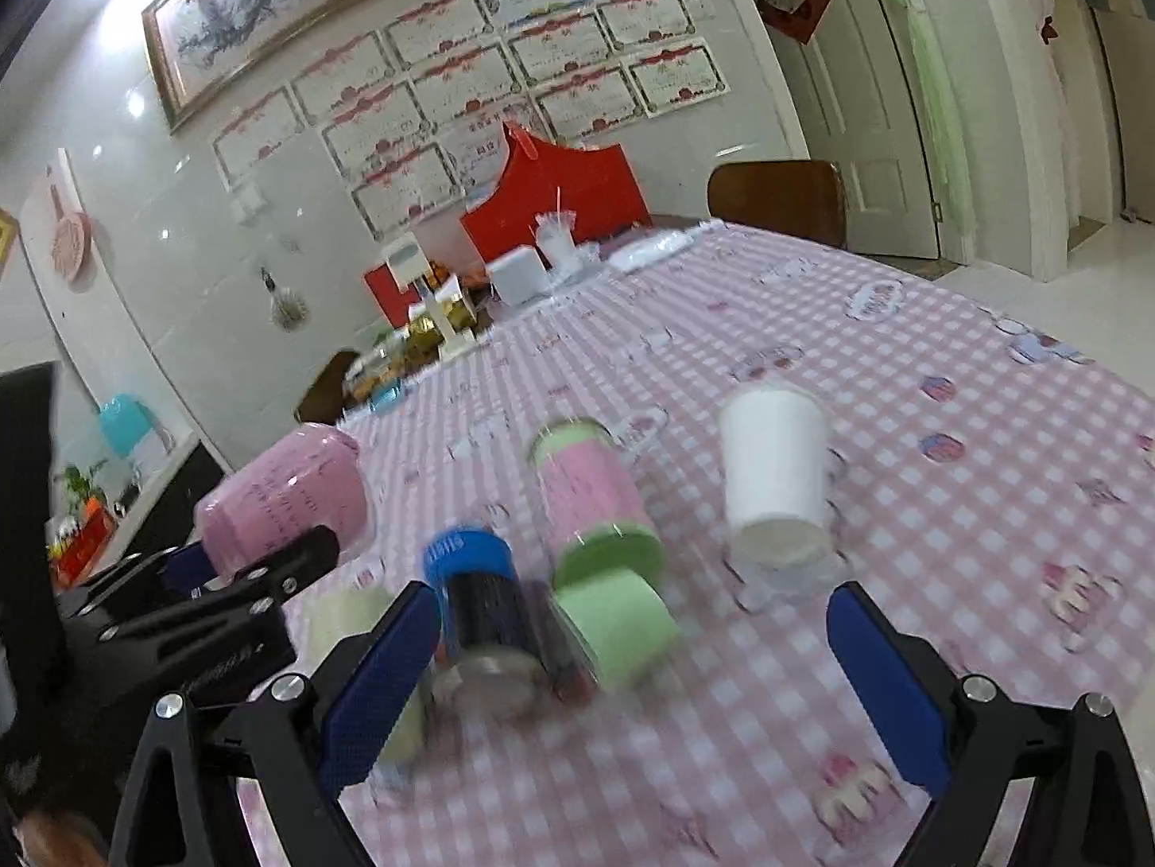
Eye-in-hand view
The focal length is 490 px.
Moving sideways, through which edge could the white paper cup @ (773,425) leave the frame after the shorter trip: left or right?
Right
To lose sight of the white paper cup as quickly as possible by panning, which way should the camera go, right or left?
Left
